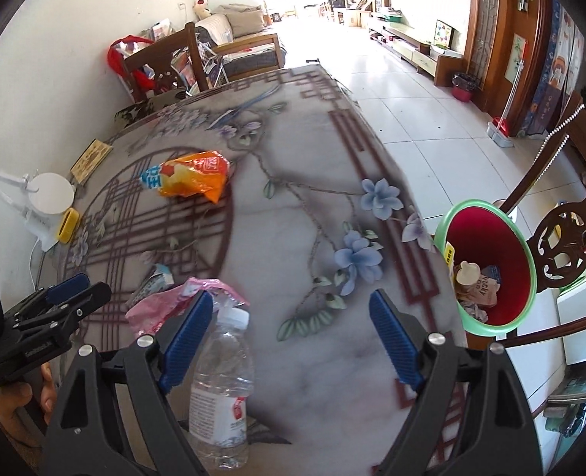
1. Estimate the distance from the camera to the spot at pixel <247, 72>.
Depth: 168.3 centimeters.
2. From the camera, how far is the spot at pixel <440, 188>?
Around 112.9 centimeters.
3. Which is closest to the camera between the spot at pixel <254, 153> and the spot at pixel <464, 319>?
The nearer one is the spot at pixel <464, 319>.
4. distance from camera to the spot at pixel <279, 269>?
26.1 centimeters or so.
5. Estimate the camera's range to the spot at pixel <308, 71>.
The spot at pixel <308, 71> sits about 49.3 centimeters away.
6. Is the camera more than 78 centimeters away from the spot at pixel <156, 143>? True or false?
false
